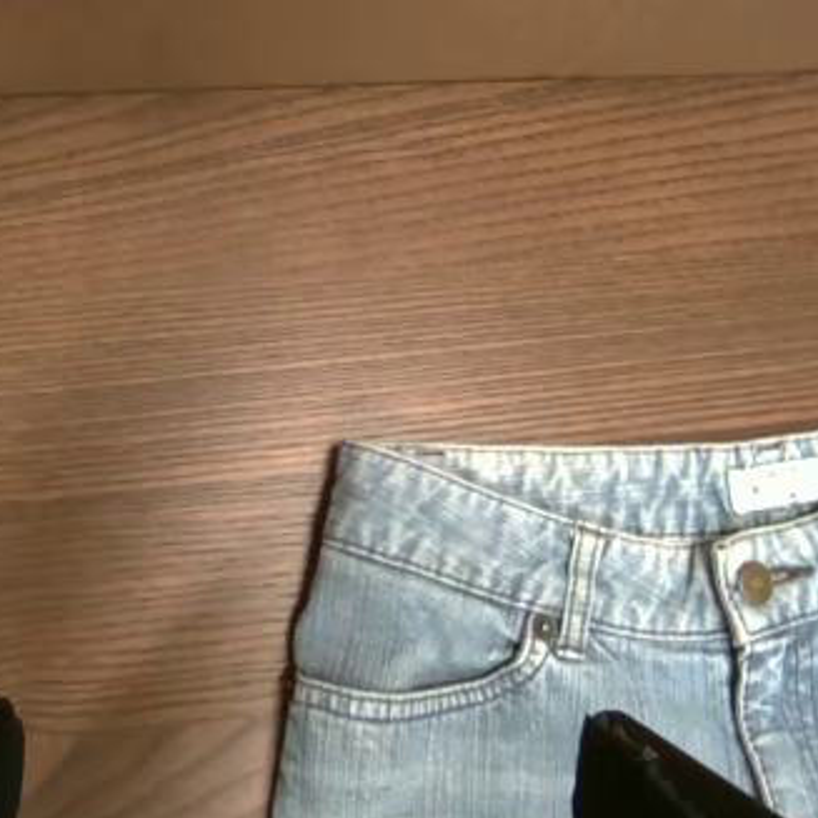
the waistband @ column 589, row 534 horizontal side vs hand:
right
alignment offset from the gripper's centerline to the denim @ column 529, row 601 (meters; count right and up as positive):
(0.090, -0.126)
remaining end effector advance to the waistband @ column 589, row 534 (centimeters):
21.5
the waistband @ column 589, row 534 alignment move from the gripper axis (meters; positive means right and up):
(0.117, -0.105)
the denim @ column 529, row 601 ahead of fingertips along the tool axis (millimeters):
197
